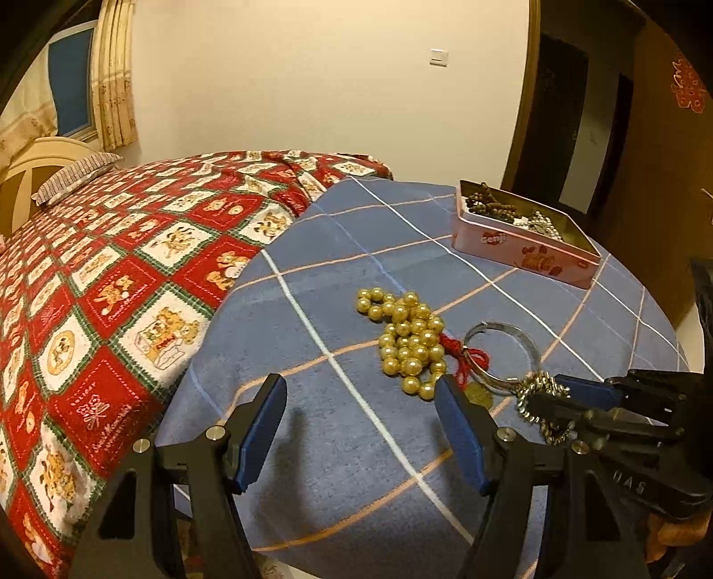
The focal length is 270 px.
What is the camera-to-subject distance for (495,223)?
0.849ft

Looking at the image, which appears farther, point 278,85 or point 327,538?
point 278,85

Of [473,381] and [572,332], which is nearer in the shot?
[473,381]

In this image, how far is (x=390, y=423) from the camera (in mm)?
139

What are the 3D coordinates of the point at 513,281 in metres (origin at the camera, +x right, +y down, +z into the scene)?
(0.163, -0.027, 0.257)

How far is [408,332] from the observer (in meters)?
0.180

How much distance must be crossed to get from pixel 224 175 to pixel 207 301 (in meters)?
0.363

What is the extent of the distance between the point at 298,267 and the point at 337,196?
6.66 inches

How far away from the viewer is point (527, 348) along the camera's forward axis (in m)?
0.191

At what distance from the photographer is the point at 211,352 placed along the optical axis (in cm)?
16.2

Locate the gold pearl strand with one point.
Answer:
[407, 343]

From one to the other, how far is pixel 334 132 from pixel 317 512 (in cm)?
163.6

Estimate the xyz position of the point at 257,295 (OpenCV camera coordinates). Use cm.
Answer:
(-7.7, -0.9, 20.0)

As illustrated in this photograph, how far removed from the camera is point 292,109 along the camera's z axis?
1.264 meters

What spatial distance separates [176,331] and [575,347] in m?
0.351

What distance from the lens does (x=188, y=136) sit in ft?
4.876

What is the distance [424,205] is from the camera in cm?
37.4

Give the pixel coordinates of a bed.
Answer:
(111, 276)

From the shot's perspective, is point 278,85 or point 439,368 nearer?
point 439,368
